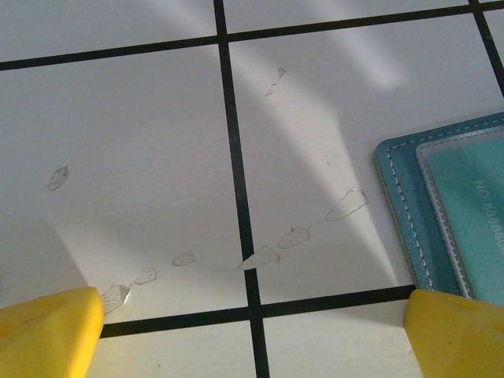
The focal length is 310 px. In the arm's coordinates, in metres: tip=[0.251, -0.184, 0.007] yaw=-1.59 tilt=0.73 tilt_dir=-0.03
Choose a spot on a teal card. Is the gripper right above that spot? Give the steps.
Teal card: at (472, 220)
Spot straight below the gripper: (255, 303)
Gap right in the image ≈ 0.069 m
Gap up in the image ≈ 0.025 m
Image right, in the arm's axes = (cos(yaw), sin(yaw)) = (cos(-1.59), sin(-1.59)) = (-0.019, -1.000)
Image up, in the arm's axes = (-sin(yaw), cos(yaw)) = (1.000, -0.019)
Move = gap right * image right + gap up * image up = 0.069 * (-0.019, -1.000) + 0.025 * (1.000, -0.019) = (0.024, -0.069) m
Goal = tip + move = (0.251, -0.184) + (0.024, -0.069) = (0.275, -0.253) m
Length of the move = sqrt(0.024^2 + (-0.069)^2) = 0.073 m
Lined up (within 0.02 m)? 0.073 >= 0.02, so no
